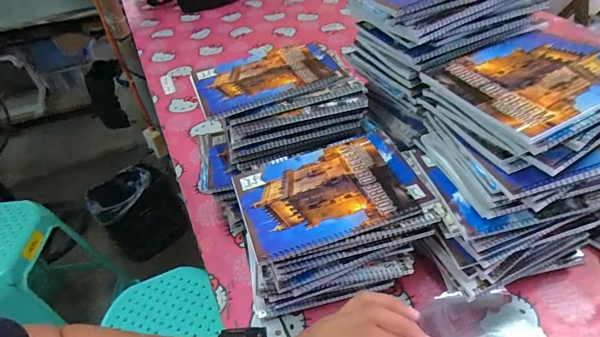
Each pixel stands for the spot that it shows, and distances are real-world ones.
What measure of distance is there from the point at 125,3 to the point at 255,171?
155.4 cm

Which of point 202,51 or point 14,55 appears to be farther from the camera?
point 14,55

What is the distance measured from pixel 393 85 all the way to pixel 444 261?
25.0 cm

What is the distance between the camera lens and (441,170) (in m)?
0.48

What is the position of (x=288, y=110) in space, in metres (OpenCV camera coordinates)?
(-0.016, -0.083, 0.516)

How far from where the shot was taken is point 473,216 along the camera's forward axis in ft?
1.36

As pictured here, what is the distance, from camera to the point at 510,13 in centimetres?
47.9

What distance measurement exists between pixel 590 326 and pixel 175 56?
1190mm

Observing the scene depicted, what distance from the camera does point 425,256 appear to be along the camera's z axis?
1.935ft

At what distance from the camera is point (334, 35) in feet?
3.94

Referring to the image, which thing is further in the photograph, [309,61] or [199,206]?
[199,206]

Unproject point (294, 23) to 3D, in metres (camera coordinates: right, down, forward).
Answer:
(-0.019, -0.504, 1.265)

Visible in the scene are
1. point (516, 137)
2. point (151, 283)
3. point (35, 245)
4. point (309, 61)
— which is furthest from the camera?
point (35, 245)

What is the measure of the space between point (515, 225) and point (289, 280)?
0.877ft

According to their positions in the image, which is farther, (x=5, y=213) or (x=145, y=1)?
(x=145, y=1)

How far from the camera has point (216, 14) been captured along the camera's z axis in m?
1.28

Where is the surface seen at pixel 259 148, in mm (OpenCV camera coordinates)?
(-60, -29, 535)

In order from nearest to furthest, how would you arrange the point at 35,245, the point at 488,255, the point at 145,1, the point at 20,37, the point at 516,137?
the point at 516,137 < the point at 488,255 < the point at 35,245 < the point at 145,1 < the point at 20,37

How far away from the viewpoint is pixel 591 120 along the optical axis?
0.34m

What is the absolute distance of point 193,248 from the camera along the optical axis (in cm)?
161.9

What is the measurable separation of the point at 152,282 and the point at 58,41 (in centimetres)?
193.5

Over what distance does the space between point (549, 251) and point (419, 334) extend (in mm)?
327

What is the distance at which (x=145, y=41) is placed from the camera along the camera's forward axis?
128.6cm
